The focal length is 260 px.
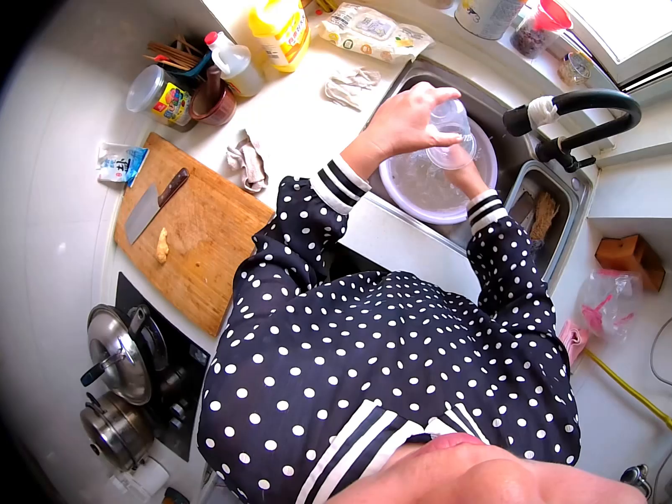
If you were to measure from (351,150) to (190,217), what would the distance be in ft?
1.484

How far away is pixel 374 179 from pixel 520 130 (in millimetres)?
460

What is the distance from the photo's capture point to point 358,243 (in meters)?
0.539

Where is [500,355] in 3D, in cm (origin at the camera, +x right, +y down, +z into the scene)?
(19.3, 12.4, 24.3)

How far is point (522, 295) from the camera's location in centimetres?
28.5

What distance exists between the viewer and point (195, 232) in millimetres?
541

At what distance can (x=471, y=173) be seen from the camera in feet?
1.201

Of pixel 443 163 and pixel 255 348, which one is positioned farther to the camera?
pixel 443 163

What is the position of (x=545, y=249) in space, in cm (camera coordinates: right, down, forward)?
(58.7, -1.2, 55.0)

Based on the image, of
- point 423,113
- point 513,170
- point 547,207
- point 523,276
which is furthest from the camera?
point 513,170

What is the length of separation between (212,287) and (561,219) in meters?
0.950

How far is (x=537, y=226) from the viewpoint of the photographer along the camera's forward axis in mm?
558

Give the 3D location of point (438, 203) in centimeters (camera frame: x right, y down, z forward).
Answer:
(27.4, -13.2, 65.0)

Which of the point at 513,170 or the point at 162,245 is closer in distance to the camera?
the point at 162,245

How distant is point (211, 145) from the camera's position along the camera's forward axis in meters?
0.551

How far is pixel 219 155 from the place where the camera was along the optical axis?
1.757ft

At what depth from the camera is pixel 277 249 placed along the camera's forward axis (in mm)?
294

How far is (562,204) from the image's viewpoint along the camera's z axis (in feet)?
1.706

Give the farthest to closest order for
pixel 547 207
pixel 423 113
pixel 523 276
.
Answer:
pixel 547 207 > pixel 523 276 > pixel 423 113

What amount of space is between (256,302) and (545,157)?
0.702 m

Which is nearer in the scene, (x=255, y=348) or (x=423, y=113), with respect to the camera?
(x=255, y=348)

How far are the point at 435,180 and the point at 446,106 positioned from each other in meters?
0.377

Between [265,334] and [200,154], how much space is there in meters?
0.546
